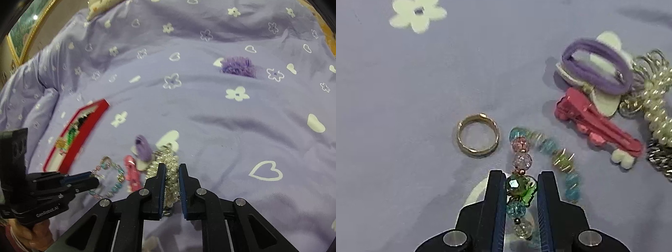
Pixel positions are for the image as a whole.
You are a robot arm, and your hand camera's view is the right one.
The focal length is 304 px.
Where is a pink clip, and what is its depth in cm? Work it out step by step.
Location: (595, 119)
Edge pixels: (560, 98), (638, 157)
Apparent span = √((638 − 560)² + (157 − 98)²) = 98 px
Actual span ≈ 5.8 cm
Depth = focal length × actual span / apparent span = 304 × 5.8 / 98 = 18.0 cm
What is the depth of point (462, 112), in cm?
16.9
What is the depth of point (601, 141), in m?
0.170
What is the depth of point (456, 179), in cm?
14.9
